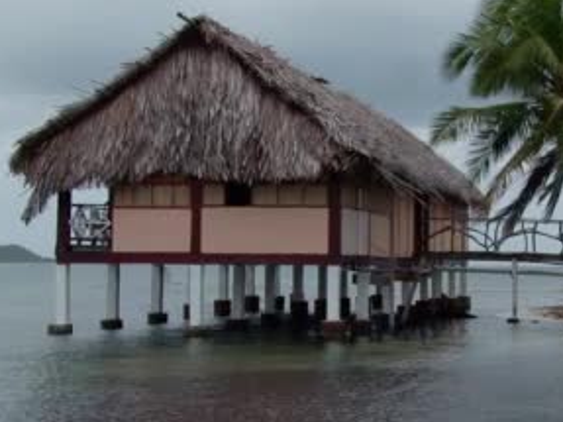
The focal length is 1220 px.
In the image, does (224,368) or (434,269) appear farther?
(434,269)

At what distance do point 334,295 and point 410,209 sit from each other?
5.34m

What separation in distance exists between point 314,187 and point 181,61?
326 cm

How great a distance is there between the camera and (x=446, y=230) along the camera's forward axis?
88.3 ft

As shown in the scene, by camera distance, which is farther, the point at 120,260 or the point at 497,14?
the point at 120,260

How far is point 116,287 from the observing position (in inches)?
987

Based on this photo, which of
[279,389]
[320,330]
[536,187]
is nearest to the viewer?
[279,389]

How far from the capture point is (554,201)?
66.4ft

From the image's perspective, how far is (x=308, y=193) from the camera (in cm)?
2146

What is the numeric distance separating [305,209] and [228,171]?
1.63 meters

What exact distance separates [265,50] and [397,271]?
17.1 ft

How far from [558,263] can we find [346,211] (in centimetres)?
610

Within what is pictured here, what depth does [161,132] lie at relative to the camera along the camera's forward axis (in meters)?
21.3

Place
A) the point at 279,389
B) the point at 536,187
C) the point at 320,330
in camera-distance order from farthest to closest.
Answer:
the point at 320,330 → the point at 536,187 → the point at 279,389

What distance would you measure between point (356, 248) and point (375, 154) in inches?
79.7

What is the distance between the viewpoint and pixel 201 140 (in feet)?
69.0

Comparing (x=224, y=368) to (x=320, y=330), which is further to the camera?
(x=320, y=330)

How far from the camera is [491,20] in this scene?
18441 mm

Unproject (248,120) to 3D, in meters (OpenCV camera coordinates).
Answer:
(-0.56, -1.54, 20.83)

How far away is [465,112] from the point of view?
19391 mm

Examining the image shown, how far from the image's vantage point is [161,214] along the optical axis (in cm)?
2202

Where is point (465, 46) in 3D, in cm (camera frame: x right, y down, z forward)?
(283, -253, 1850)

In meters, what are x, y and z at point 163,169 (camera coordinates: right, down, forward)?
(-2.00, -0.70, 20.98)
